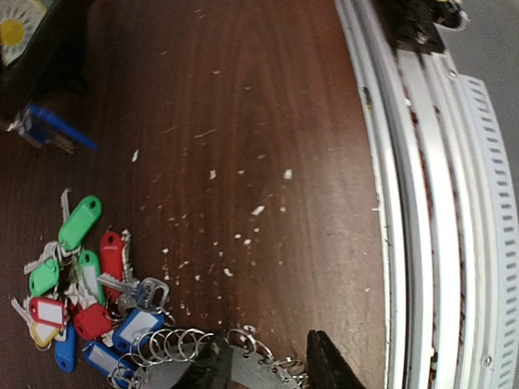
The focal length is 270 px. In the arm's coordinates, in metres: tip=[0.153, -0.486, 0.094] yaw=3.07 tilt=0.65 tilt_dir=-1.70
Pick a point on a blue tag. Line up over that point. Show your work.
Blue tag: pixel (139, 323)
Where the gripper would land: (266, 306)
Error right in the picture ≈ -0.086 m
Error up in the picture ≈ -0.015 m
Picture right, in the arm's axes = (cos(yaw), sin(yaw)) = (cos(3.07), sin(3.07)) = (-0.997, 0.072)
Picture up, in the arm's axes = (-sin(yaw), cos(yaw)) = (-0.072, -0.997)
Move = error right × picture right + error up × picture up = -0.086 × (-0.997, 0.072) + (-0.015) × (-0.072, -0.997) = (0.087, 0.009) m
New position = tip + move = (0.153, -0.486) + (0.087, 0.009) = (0.240, -0.477) m
Length of the move = √(0.087² + 0.009²) = 0.087 m
Lined up before moving (within 0.02 m)? 0.087 ≥ 0.02, so no
